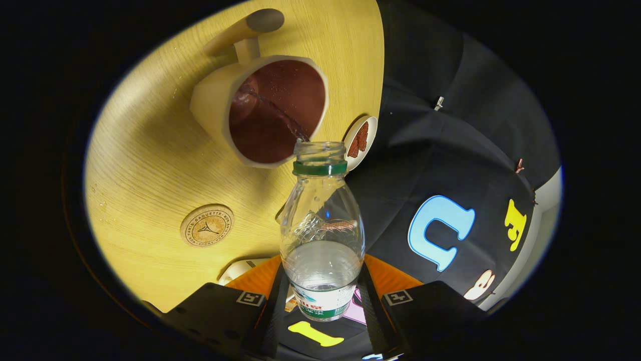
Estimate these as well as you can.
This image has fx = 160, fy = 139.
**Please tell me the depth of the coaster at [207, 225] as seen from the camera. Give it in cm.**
21.7 cm.

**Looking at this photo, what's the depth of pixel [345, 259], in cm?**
9.4 cm.

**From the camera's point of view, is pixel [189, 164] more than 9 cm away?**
Yes.

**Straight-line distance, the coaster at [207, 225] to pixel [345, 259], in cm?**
24.4 cm.

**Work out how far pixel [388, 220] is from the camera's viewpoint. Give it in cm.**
58.8 cm.

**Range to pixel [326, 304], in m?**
0.100 m.

